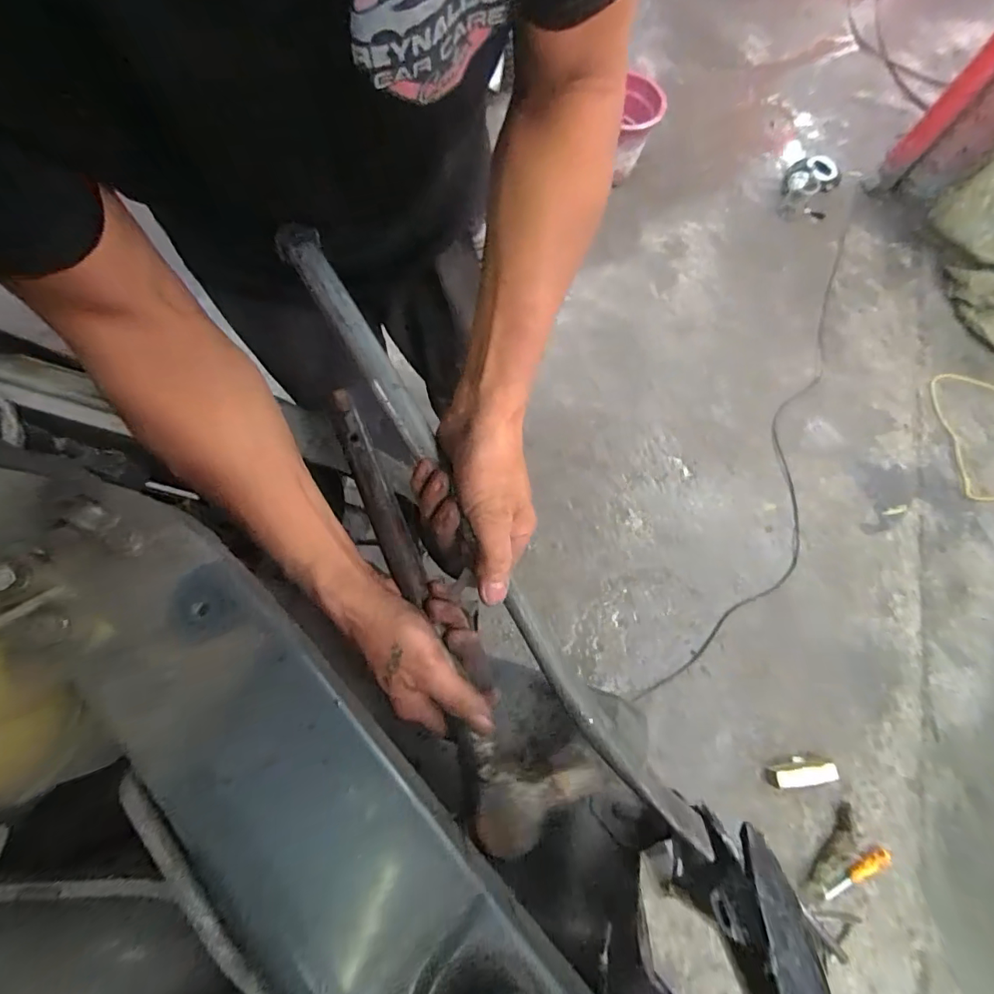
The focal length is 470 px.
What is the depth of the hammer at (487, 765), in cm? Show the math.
Edge pixels: (330, 397), (599, 790)
Actual size parallel to the image plane ≈ 36.5 cm
Size in the image = √((599 - 330)² + (790 - 397)²) = 476 px
Depth = focal length · actual size / size in the image = 470 · 36.5 / 476 = 36.0 cm
